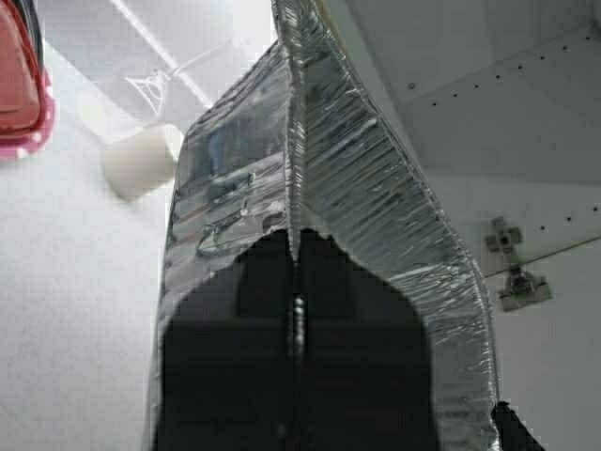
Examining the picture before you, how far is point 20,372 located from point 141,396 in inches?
5.23

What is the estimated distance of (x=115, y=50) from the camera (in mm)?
682

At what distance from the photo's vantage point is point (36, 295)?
1.579 ft

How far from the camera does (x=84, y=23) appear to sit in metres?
0.646

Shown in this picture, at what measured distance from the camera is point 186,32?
683 millimetres

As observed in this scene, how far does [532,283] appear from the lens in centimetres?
71.8

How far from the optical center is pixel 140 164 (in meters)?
0.680

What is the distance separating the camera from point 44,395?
1.490 ft

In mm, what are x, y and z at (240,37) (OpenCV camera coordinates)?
(-68, -235, 702)

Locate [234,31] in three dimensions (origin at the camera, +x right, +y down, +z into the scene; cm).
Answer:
(-7.5, -23.9, 69.4)

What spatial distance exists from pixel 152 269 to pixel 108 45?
248mm

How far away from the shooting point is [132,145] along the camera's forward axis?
686 millimetres

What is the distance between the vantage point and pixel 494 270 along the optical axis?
0.731 metres

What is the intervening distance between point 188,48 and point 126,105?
0.312 ft

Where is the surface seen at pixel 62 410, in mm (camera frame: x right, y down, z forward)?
(-177, 121, 465)

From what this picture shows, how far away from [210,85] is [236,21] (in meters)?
0.093
